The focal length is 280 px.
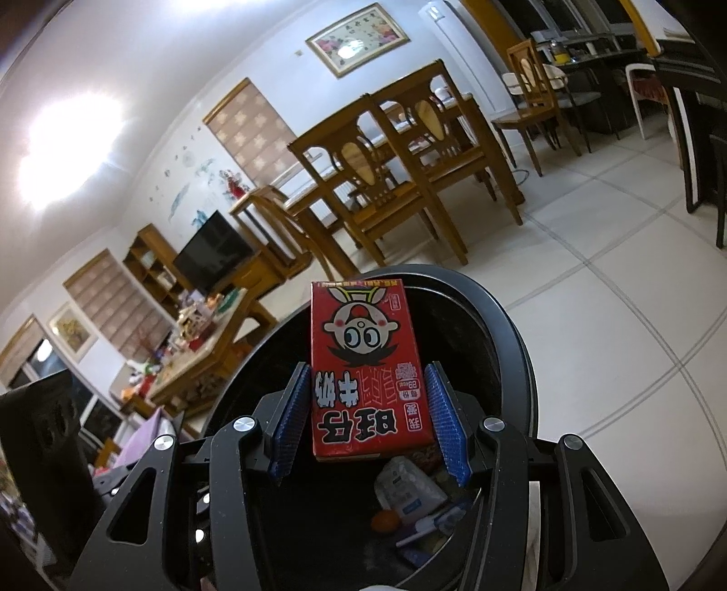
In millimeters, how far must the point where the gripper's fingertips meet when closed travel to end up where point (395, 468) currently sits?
252

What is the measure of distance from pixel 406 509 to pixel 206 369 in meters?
1.81

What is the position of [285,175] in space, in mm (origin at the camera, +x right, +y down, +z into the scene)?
(-956, -1535, 3067)

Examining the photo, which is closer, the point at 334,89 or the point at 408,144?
the point at 408,144

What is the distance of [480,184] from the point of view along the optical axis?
2066 mm

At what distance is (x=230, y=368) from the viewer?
5.623 feet

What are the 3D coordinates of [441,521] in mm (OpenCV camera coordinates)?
(86, 244, 237)

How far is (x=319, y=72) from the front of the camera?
2349 millimetres

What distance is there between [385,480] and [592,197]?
173.8 centimetres

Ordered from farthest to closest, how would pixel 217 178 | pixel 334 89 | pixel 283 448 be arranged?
pixel 217 178, pixel 334 89, pixel 283 448

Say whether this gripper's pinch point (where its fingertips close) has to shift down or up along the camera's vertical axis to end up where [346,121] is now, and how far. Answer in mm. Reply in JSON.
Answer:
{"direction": "up", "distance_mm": 798}

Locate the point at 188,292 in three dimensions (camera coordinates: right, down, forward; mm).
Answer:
(-2630, -158, 3617)

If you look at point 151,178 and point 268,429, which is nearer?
point 268,429

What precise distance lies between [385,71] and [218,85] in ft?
6.63

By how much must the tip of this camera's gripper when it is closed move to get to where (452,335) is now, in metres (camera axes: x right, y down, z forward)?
(0.064, -0.012, 0.072)

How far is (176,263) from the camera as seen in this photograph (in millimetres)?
3343

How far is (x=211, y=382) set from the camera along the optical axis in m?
2.02

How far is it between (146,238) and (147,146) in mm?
1354

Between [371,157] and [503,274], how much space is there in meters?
0.81

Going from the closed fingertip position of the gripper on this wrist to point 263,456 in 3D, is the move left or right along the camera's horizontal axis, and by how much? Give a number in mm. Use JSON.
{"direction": "left", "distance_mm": 30}

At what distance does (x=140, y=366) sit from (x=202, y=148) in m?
2.94

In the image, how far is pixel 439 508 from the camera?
0.25 meters

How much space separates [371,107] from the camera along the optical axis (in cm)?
100.3

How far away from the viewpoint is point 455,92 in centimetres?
102.5

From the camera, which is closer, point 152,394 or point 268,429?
point 268,429

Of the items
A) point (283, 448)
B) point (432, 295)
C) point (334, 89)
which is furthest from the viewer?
point (334, 89)

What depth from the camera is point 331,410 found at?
0.11 meters
